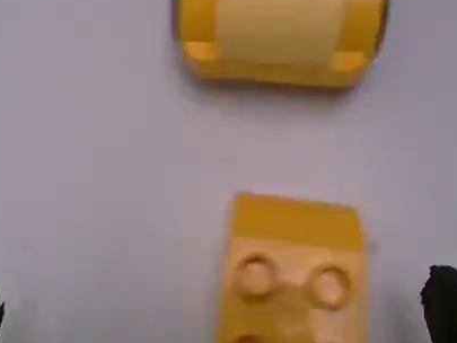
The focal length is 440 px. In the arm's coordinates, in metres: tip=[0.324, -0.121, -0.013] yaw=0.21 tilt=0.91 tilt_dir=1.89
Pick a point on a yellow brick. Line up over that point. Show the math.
Yellow brick: at (291, 310)
Where the gripper would land: (214, 293)
Offset right in the picture ≈ 0.017 m
Offset up in the picture ≈ -0.004 m
Picture right, in the arm's axes = (cos(yaw), sin(yaw)) = (cos(0.21), sin(0.21)) = (0.978, 0.208)
Picture up, in the arm's axes = (-sin(yaw), cos(yaw)) = (-0.208, 0.978)
Move = offset right * picture right + offset up * picture up = 0.017 * (0.978, 0.208) + (-0.004) * (-0.208, 0.978) = (0.017, 0.000) m
Target = tip + move = (0.324, -0.121) + (0.017, 0.000) = (0.341, -0.121) m
Distance to move = sqrt(0.017^2 + 0.000^2) = 0.017 m
Lined up to begin with (within 0.02 m)? 0.017 < 0.02, so yes
